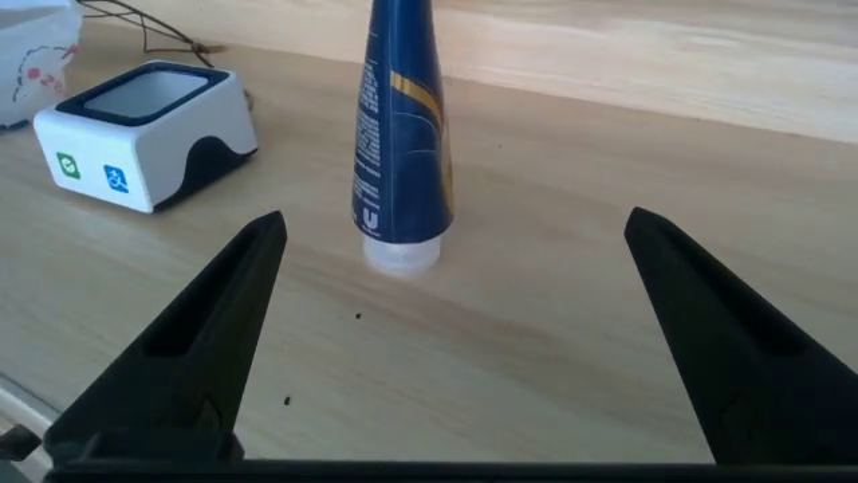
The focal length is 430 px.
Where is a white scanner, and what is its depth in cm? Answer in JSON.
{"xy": [141, 134], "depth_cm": 27.4}
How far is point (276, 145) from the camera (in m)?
0.396
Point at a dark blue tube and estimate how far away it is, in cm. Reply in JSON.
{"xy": [400, 134], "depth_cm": 19.9}
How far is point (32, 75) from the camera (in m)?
0.416
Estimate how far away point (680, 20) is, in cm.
41.4
